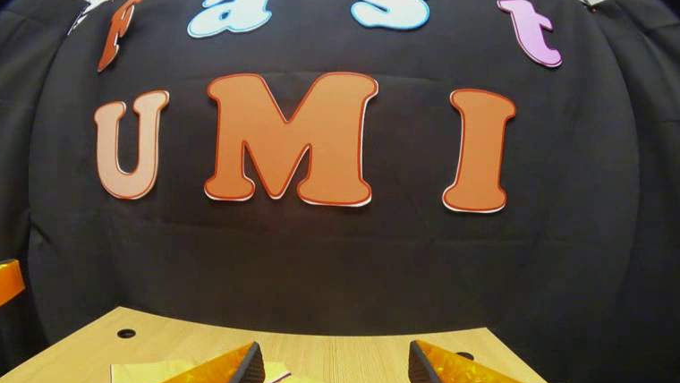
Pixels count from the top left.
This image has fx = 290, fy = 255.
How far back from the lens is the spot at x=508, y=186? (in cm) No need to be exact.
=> 58 centimetres
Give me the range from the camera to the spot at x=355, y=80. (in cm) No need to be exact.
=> 56 centimetres
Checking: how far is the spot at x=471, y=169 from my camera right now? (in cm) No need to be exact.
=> 57 centimetres
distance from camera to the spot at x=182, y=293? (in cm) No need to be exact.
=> 59 centimetres
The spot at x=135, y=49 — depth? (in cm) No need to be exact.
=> 55 centimetres
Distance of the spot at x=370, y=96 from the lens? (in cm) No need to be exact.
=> 56 centimetres
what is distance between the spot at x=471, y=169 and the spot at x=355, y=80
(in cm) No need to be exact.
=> 32 centimetres
